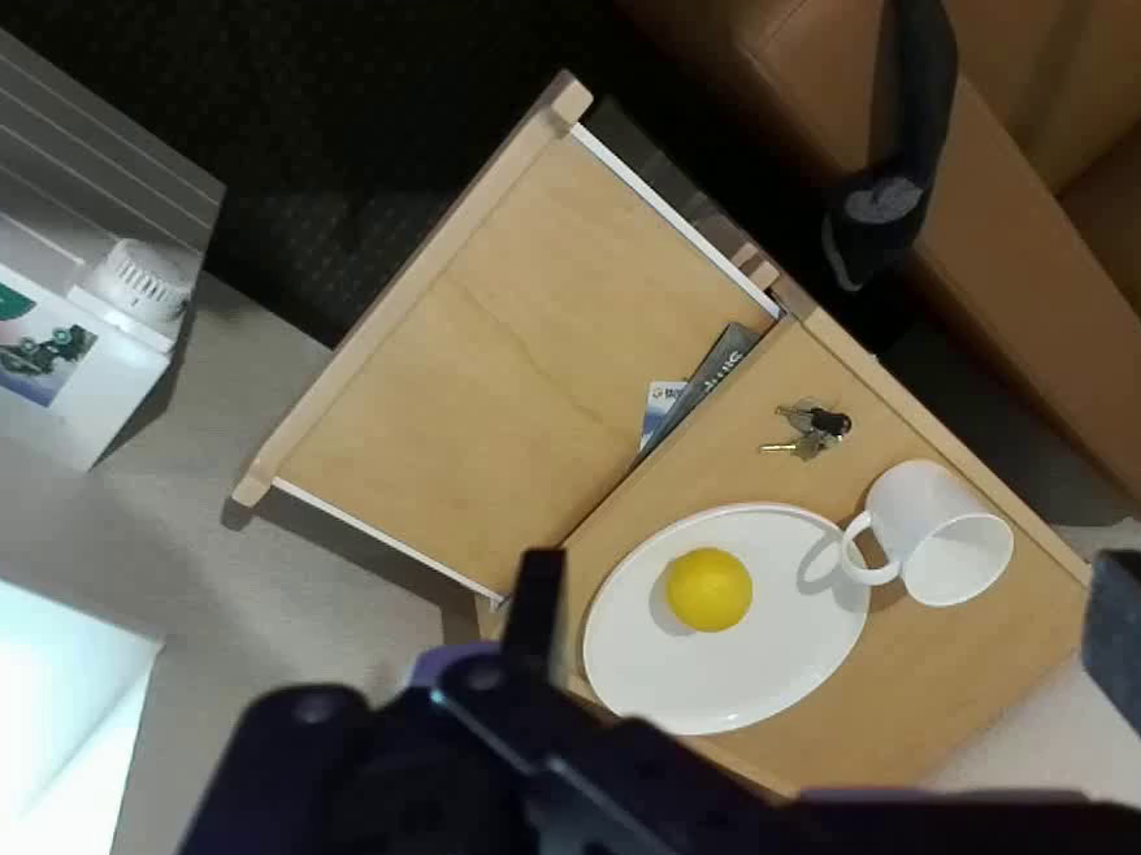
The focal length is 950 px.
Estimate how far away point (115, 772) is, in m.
0.622
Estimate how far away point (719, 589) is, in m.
0.779
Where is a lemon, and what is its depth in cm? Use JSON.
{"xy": [707, 587], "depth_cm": 78.0}
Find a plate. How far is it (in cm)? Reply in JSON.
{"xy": [772, 656], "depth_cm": 88.2}
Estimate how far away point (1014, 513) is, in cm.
86.8
